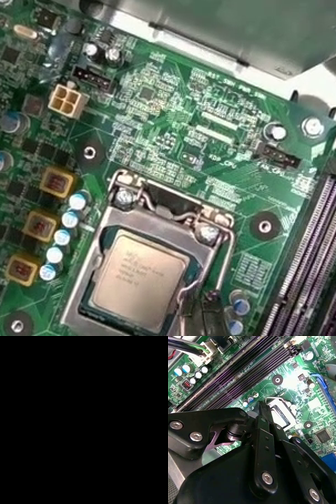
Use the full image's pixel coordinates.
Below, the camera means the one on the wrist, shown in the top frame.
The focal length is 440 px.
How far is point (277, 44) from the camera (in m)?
0.140
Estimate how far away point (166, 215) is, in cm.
17.1
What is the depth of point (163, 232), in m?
0.169
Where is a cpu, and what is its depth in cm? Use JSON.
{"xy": [140, 274], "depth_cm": 16.9}
